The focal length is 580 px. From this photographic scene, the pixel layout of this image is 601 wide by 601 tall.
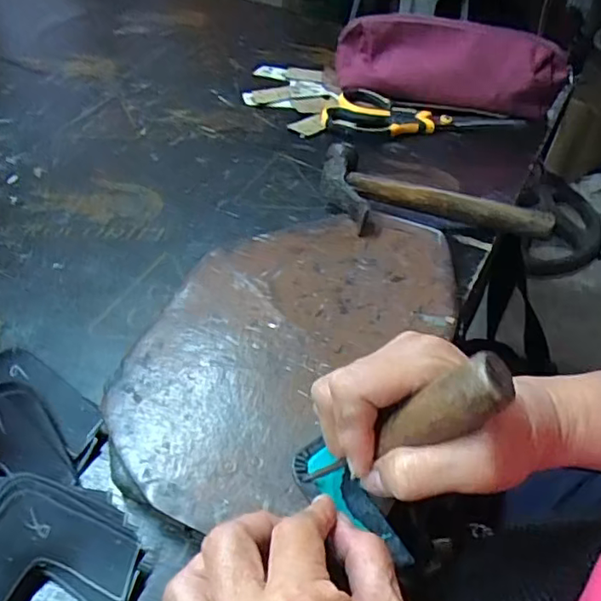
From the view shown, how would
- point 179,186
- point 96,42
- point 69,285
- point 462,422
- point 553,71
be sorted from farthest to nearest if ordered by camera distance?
point 96,42 > point 553,71 > point 179,186 > point 69,285 > point 462,422

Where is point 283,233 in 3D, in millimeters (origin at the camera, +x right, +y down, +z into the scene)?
(-12, -50, 430)

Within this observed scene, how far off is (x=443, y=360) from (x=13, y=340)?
0.911ft

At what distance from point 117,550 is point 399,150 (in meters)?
0.426

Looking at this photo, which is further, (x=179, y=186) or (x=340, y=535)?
(x=179, y=186)

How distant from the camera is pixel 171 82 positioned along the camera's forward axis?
0.633 metres

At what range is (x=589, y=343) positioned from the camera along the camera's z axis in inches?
51.40

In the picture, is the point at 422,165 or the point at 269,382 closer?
the point at 269,382

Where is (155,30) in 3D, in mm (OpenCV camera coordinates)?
(-186, -346, 746)

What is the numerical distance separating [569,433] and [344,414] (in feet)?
0.376

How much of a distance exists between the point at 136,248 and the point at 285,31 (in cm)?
44.3

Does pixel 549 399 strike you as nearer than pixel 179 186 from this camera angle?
Yes

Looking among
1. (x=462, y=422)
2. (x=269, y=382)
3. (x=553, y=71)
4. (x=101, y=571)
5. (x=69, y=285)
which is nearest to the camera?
(x=462, y=422)

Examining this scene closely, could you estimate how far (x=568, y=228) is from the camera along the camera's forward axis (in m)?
1.602

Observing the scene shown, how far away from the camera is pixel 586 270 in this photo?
153.6 centimetres

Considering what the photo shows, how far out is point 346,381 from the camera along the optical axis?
24.5cm

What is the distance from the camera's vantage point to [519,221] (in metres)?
0.454

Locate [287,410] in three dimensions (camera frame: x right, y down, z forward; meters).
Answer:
(-0.007, 0.061, 0.319)

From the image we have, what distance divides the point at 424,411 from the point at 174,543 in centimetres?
14.5

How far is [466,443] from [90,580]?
18.3cm

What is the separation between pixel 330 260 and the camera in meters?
0.409

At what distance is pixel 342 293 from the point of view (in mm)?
387

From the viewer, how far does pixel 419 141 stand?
0.564 meters
